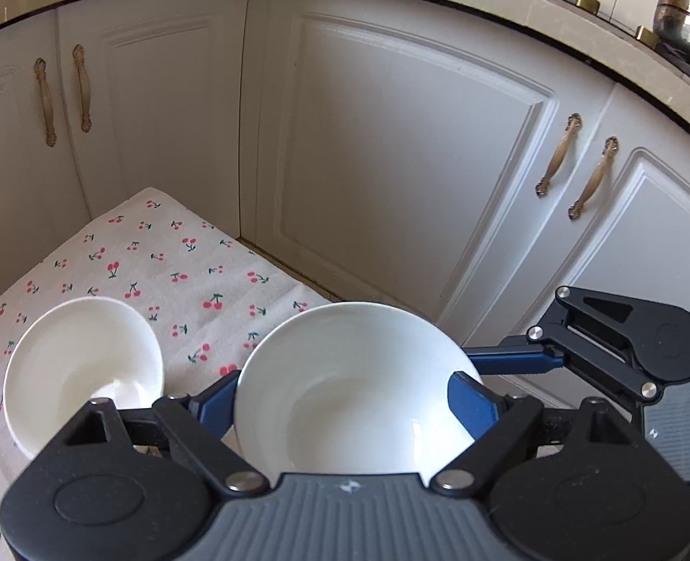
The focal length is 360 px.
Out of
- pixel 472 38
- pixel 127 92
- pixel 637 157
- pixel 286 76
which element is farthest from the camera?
pixel 286 76

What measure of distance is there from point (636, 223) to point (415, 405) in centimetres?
46.6

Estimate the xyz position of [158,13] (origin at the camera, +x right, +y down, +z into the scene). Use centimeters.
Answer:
(-29.2, -42.1, 38.6)

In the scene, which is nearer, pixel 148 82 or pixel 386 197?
pixel 148 82

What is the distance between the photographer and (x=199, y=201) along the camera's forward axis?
2.443 feet

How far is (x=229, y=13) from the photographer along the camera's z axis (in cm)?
50.0

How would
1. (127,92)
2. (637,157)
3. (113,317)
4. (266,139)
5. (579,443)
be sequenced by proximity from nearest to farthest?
1. (579,443)
2. (113,317)
3. (637,157)
4. (127,92)
5. (266,139)

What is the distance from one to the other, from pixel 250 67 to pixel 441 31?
0.393 m

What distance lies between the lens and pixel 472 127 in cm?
47.2

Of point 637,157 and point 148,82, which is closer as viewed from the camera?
point 637,157

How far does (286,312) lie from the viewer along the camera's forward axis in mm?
262

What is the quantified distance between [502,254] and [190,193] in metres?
0.627

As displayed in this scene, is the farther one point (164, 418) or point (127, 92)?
point (127, 92)

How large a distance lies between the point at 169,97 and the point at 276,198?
1.136 ft

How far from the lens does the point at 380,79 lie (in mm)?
503

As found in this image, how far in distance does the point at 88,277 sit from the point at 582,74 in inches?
23.18

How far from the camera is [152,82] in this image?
468 mm

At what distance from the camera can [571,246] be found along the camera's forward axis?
470 millimetres

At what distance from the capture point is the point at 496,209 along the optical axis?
1.729ft

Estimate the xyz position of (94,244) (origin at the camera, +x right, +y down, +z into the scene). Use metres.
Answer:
(-0.231, -0.035, 0.272)

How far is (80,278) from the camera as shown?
248mm

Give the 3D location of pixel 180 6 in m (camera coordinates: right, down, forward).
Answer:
(-0.268, -0.448, 0.409)

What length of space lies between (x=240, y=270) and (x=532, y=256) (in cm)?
45.6
